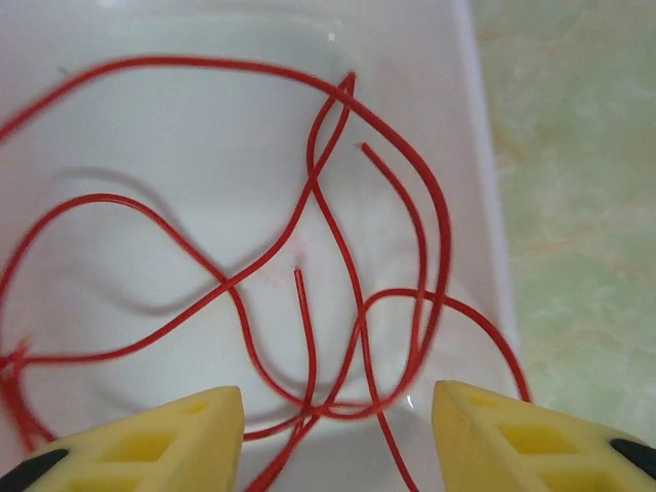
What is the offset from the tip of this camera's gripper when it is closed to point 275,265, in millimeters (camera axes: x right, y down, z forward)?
(-26, -28, 79)

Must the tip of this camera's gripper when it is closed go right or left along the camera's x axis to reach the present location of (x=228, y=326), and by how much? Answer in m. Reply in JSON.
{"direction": "left", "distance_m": 0.045}

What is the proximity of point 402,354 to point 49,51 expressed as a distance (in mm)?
184

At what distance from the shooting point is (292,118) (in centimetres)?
17.3

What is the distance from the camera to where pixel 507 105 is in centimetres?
19.8

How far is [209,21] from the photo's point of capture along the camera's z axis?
16.2 centimetres

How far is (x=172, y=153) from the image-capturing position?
0.16 metres

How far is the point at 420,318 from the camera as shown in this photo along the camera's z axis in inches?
7.11

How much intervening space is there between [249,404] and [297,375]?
0.077 ft

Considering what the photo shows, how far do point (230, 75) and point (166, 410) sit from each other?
0.455 ft

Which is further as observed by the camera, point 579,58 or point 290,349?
point 579,58

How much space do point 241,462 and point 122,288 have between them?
8.9 cm

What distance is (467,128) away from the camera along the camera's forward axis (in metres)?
0.18

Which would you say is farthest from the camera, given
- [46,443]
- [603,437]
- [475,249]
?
[475,249]

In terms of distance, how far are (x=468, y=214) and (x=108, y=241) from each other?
0.520 feet

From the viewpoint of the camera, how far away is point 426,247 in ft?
0.60

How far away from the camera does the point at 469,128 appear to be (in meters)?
0.18

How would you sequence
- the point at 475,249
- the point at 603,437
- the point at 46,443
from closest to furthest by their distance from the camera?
the point at 603,437 < the point at 46,443 < the point at 475,249

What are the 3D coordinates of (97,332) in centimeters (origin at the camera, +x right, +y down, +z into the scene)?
(-9.2, 3.4, 15.7)

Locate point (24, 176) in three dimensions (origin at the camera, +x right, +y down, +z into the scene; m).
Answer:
(-0.116, -0.026, 0.149)

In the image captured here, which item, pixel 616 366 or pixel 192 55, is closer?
pixel 192 55

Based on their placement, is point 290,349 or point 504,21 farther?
point 504,21

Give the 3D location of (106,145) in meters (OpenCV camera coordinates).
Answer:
(-0.089, -0.040, 0.157)

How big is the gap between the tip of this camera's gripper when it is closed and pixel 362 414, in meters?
0.10

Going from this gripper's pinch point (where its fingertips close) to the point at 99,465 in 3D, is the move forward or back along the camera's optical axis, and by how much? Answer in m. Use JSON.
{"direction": "back", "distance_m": 0.033}

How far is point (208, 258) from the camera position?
6.56 inches

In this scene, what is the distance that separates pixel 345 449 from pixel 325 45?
178mm
